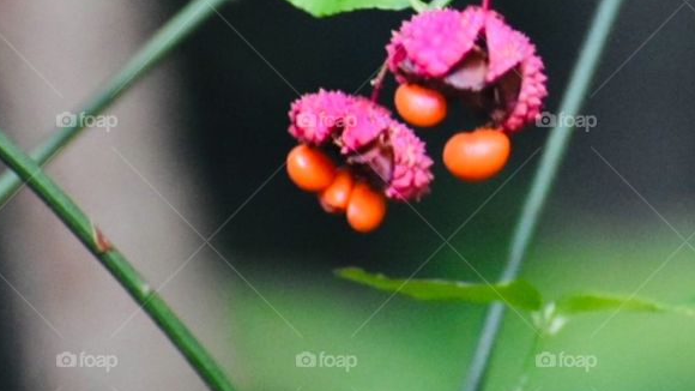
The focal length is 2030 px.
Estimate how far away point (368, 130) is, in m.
0.27
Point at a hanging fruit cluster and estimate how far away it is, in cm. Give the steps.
Pixel: (422, 98)
Edge pixels: (300, 187), (532, 43)
Apparent size = sqrt((532 - 300)^2 + (187 - 43)^2) = 273 px
True size: about 3.6 cm
Distance = focal length * true size / apparent size = 2030 * 3.6 / 273 = 26.8 cm
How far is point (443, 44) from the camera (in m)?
0.26
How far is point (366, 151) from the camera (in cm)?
27.2
